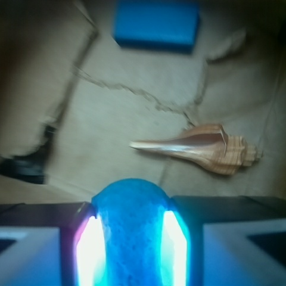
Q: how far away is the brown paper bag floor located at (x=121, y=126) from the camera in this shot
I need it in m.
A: Somewhere near 0.161 meters.
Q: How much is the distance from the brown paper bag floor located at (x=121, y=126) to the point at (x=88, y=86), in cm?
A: 4.5 centimeters
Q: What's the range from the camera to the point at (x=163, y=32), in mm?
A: About 143 millimeters from the camera.
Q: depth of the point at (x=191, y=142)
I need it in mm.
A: About 136 millimeters from the camera.
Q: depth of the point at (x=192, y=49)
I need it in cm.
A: 15.1 centimeters, roughly.
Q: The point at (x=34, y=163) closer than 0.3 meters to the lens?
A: Yes.
